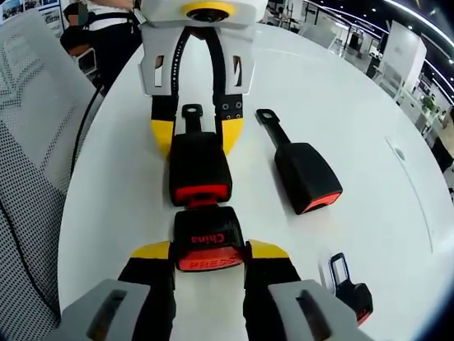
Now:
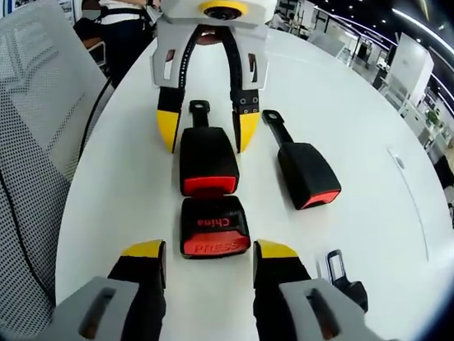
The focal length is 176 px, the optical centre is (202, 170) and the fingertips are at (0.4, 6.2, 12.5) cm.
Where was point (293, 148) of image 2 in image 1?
[291, 149]
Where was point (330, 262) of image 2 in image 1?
[334, 266]
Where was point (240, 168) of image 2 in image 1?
[232, 176]
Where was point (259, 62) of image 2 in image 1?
[244, 64]
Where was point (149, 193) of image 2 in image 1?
[145, 204]
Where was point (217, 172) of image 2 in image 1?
[209, 181]
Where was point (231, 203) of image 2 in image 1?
[226, 215]
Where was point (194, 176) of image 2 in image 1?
[186, 186]
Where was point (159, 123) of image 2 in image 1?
[154, 133]
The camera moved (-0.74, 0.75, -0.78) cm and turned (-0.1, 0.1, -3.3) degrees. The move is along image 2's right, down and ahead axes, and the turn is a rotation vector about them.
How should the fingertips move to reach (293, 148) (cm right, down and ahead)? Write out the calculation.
Match in image 1: (291, 149)
Lens distortion: too large to triangulate
Estimated depth ≈ 17.4 cm
Right of the camera ≈ 10.0 cm
Down from the camera ≈ -2.5 cm
From the fingertips = (right, down, depth) − fingertips = (10.0, -2.5, 17.4) − (0.4, 6.2, 12.5) = (9.6, -8.7, 4.9) cm
If I closed now, would that point be between the fingertips? no
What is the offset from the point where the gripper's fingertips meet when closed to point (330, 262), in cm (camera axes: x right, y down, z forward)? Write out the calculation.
Match in image 1: (334, 266)
Lens distortion: too large to triangulate
Estimated depth ≈ 12.0 cm
Right of the camera ≈ 12.6 cm
Down from the camera ≈ 8.9 cm
From the fingertips = (right, down, depth) − fingertips = (12.6, 8.9, 12.0) − (0.4, 6.2, 12.5) = (12.2, 2.7, -0.5) cm
If I closed now, would that point be between the fingertips? no
